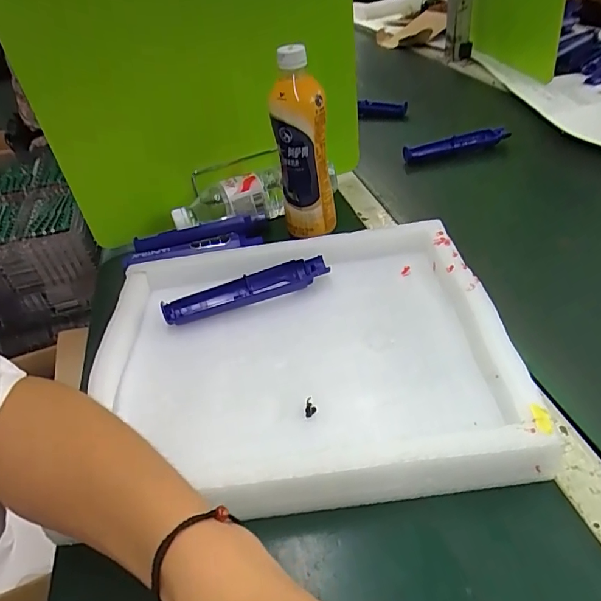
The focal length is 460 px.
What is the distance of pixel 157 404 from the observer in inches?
15.37

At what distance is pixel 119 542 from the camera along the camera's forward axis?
0.787ft

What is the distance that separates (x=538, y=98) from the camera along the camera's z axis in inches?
34.23

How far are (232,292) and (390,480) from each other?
24.9 cm

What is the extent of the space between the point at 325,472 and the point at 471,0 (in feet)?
3.769

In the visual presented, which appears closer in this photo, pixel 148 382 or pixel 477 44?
pixel 148 382

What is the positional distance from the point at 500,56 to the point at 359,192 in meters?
0.652

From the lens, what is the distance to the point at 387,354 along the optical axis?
15.82 inches

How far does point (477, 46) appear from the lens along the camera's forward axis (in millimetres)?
1096

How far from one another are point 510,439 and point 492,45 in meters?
1.060

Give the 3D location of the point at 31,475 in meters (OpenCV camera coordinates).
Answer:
(-0.161, 0.105, 0.276)

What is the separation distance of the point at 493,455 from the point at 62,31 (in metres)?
0.415

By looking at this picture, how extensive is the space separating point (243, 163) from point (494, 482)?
481 millimetres

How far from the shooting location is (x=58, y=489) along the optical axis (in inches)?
10.47

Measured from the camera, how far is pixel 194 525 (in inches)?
8.81

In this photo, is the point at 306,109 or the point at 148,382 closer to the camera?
the point at 148,382

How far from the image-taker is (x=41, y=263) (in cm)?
80.6

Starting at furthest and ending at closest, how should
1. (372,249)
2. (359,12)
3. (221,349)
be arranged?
(359,12) → (372,249) → (221,349)

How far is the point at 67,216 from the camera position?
0.849 metres

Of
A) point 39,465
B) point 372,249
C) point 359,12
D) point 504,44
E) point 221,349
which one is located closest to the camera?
point 39,465

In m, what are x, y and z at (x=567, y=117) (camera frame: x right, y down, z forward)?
(0.466, -0.318, 0.801)

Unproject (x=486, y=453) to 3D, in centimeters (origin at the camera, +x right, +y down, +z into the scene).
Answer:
(11.9, 9.8, 29.3)

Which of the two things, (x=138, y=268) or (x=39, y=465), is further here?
(x=138, y=268)
